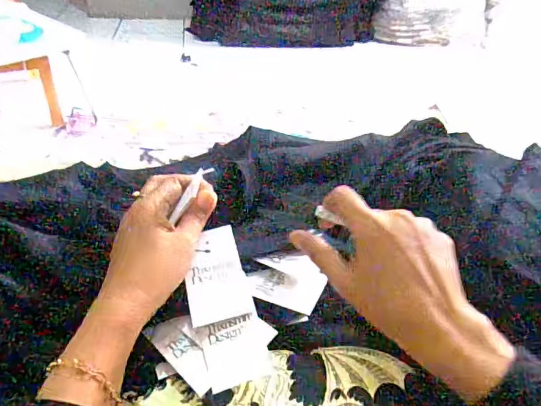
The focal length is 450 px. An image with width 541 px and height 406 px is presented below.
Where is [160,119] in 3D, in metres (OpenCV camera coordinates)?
(-0.336, -0.255, 1.393)

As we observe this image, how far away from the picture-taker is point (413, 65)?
2.008 metres

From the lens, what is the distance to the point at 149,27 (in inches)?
87.45

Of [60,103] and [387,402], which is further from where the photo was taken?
[60,103]

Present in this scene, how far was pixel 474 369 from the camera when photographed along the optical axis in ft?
0.849

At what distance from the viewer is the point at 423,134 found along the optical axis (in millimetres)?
460

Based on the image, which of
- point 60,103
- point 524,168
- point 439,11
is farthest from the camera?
point 439,11

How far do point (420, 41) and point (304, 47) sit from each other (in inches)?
20.71

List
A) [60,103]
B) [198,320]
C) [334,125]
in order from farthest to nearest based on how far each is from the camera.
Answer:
[334,125]
[60,103]
[198,320]

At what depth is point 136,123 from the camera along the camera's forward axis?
1.357m

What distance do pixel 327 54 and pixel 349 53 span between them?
10.5cm

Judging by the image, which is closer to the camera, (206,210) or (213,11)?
(206,210)

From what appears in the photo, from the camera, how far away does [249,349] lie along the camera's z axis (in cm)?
32.9

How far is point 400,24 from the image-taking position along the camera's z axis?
2019 millimetres

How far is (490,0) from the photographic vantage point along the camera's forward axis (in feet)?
6.505

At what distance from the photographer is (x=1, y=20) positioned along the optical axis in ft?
4.131

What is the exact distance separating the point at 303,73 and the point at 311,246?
5.731 feet

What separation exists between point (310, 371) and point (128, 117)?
1.159 meters

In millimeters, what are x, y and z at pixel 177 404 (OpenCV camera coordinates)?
(-66, 144, 326)

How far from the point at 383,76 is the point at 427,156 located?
1.667 m

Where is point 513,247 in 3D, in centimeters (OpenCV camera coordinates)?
(22.0, 4.1, 40.6)

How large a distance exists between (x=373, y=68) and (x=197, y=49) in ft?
2.575
